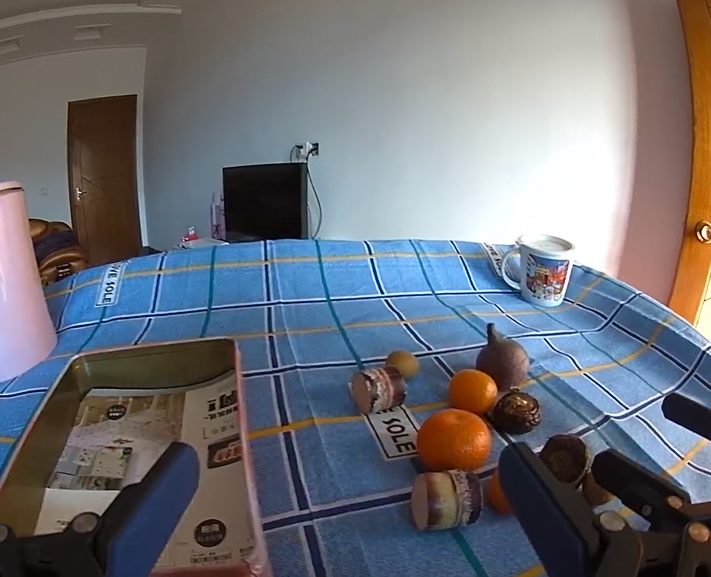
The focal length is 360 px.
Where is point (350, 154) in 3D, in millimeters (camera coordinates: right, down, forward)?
(-23, -650, 1662)

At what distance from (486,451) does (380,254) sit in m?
0.390

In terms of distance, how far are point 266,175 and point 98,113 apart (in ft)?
10.229

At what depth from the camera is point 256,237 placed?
79.24 inches

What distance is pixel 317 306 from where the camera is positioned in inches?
18.07

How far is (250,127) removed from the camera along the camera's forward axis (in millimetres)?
2116

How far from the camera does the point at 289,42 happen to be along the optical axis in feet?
5.673

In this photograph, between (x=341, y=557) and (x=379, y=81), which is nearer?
(x=341, y=557)

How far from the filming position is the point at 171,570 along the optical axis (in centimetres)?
9.1

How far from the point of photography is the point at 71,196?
3.061 m

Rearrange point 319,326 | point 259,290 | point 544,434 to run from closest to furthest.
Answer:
point 544,434
point 319,326
point 259,290

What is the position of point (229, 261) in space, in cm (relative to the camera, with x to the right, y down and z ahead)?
(-17.8, -4.1, 49.2)

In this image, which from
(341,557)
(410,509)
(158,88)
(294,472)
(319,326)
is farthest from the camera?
(158,88)

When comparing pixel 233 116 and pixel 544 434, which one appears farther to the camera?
pixel 233 116

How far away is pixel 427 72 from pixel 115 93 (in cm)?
384.1

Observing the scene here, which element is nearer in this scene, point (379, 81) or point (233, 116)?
point (379, 81)

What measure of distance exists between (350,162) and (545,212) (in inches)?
36.31

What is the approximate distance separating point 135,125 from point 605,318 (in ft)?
15.436

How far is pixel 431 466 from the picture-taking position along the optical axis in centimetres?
19.6

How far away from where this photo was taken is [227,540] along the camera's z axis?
14.5 centimetres

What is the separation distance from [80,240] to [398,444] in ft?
14.578

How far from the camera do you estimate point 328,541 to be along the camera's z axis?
0.497ft

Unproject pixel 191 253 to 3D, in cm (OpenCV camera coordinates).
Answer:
(-23.9, -5.7, 49.1)
